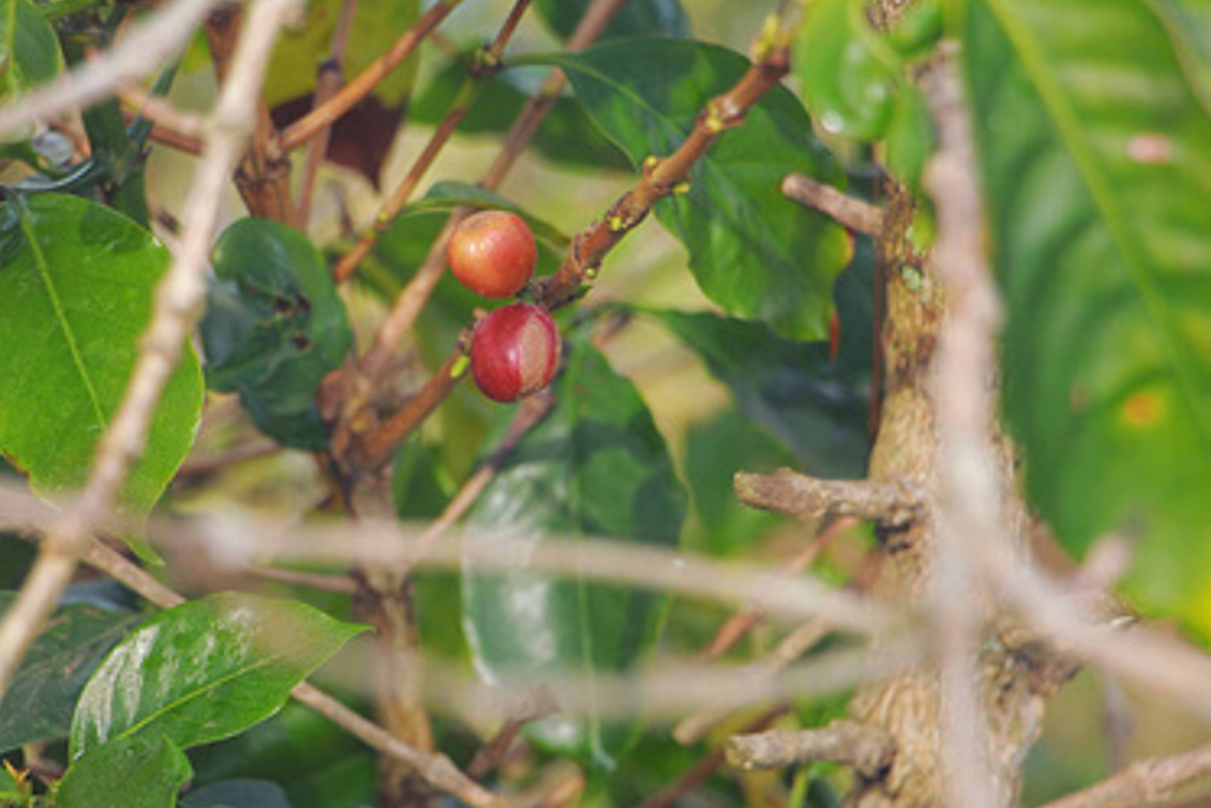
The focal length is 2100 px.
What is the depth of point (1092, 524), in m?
0.235
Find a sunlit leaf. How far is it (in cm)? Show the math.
Location: (69, 342)
Endpoints: (24, 199), (128, 511)
Span in the image = sqrt((128 - 24)^2 + (511 - 199)^2) = 329 px
True span ≈ 4.8 cm
Depth = focal length * true span / span in the image = 2100 * 4.8 / 329 = 30.6 cm
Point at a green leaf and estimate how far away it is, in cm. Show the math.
Location: (576, 498)
Endpoints: (550, 747), (599, 355)
Span in the image = sqrt((599 - 550)^2 + (747 - 355)^2) = 395 px
True span ≈ 7.3 cm
Depth = focal length * true span / span in the image = 2100 * 7.3 / 395 = 38.8 cm
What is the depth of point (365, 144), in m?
0.426
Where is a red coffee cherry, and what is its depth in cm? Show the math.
Location: (514, 352)
Endpoints: (491, 397), (540, 306)
Span in the image = sqrt((540 - 491)^2 + (397 - 306)^2) = 103 px
True span ≈ 1.5 cm
Depth = focal length * true span / span in the image = 2100 * 1.5 / 103 = 30.6 cm
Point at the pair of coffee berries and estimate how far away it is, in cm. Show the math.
Location: (511, 326)
Endpoints: (485, 212), (521, 397)
Span in the image = sqrt((521 - 485)^2 + (397 - 212)^2) = 188 px
True span ≈ 2.8 cm
Depth = focal length * true span / span in the image = 2100 * 2.8 / 188 = 31.3 cm
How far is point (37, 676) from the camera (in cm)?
33.4
